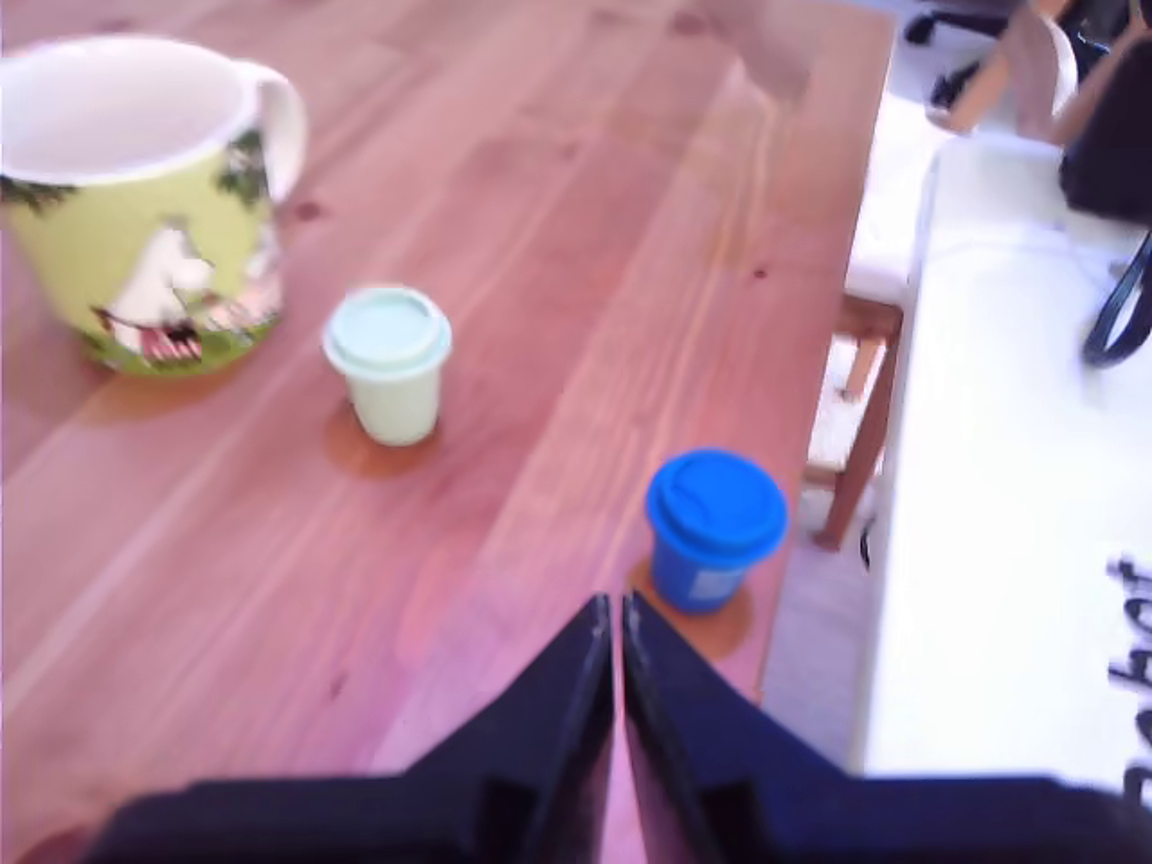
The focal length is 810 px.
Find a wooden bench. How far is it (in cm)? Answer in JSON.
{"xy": [540, 234], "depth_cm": 34.3}
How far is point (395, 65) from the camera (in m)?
0.43
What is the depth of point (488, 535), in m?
0.24
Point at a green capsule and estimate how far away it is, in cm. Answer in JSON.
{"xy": [389, 359], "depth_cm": 23.0}
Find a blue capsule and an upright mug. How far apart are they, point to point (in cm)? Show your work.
Blue capsule: at (713, 526), depth: about 20.2 cm
Upright mug: at (134, 197), depth: about 21.7 cm
Offset in the image plane: about 17.5 cm
Depth offset = 21.7 - 20.2 = 1.5 cm
Straight-line distance = sqrt(offset in the image plane^2 + depth offset^2) = sqrt(17.5^2 + 1.5^2) = 17.6 cm
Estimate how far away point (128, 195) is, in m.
0.22
